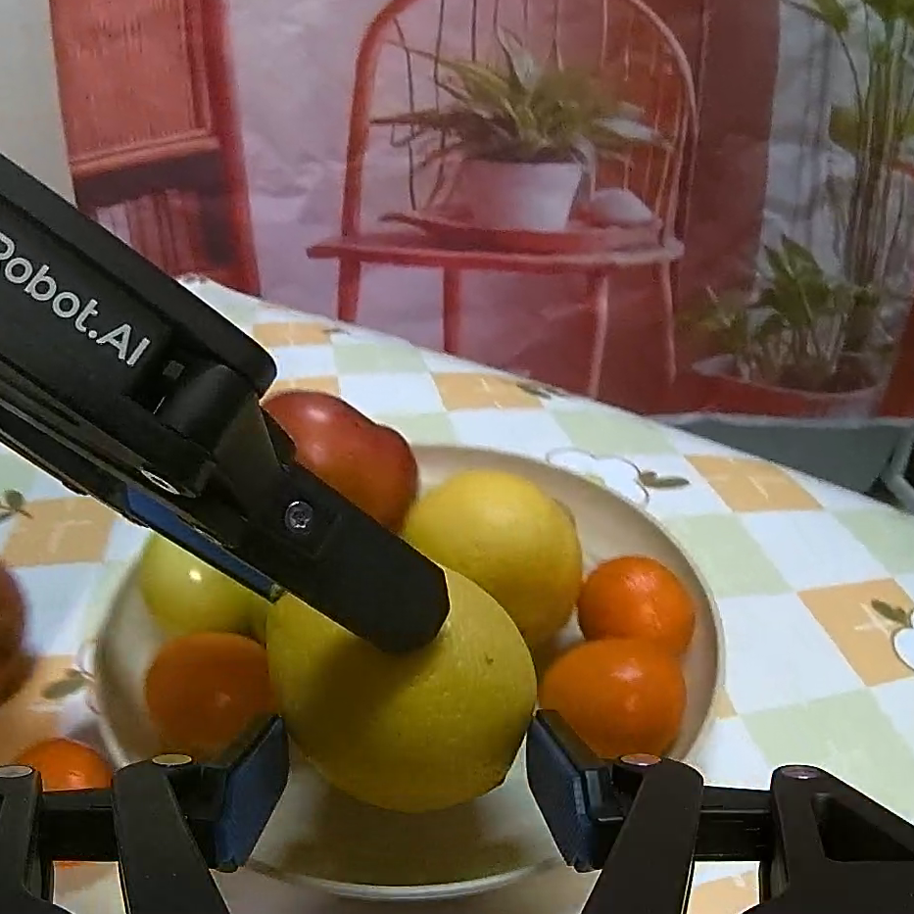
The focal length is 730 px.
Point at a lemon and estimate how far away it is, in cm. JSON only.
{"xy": [427, 729], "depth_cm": 13.0}
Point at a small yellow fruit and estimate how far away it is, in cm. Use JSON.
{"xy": [187, 597], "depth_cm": 22.0}
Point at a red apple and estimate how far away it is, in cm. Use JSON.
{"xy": [367, 459], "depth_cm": 24.6}
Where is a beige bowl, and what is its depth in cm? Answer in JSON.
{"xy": [323, 840], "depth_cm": 18.6}
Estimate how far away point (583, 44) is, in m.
0.668
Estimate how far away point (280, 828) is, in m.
0.190
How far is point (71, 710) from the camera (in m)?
0.229
